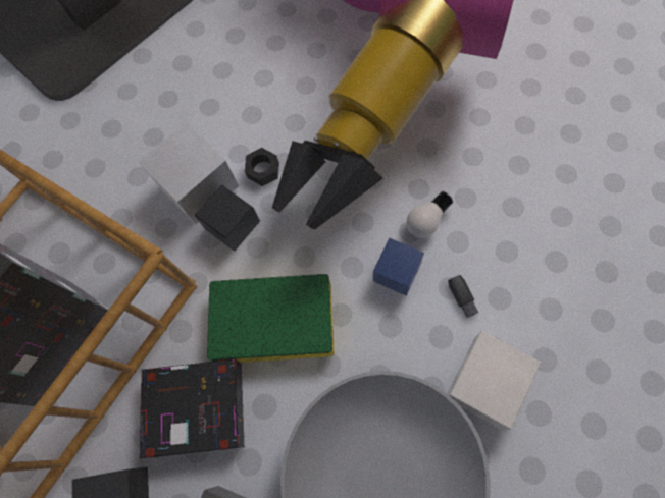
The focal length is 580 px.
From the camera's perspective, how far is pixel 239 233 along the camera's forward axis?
0.56 metres

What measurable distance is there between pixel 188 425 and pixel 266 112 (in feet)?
1.07

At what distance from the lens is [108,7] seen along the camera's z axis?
0.67 m

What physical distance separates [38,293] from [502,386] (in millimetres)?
372

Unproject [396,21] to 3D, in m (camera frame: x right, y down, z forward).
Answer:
(0.053, -0.189, 0.476)

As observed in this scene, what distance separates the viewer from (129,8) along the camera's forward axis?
2.203 ft

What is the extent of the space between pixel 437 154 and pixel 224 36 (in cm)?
28.1

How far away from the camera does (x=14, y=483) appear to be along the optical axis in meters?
0.53

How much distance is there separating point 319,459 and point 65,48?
1.709 feet

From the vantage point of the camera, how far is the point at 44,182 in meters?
0.50

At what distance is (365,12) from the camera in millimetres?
663

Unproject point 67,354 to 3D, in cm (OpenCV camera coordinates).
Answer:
(-23.1, 9.2, 52.3)

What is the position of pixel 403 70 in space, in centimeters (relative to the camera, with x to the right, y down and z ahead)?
(5.8, -14.7, 47.1)

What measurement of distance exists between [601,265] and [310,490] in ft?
1.11

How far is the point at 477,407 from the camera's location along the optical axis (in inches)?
19.09

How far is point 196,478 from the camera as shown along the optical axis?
51.7cm

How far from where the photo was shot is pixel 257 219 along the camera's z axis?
0.58 m
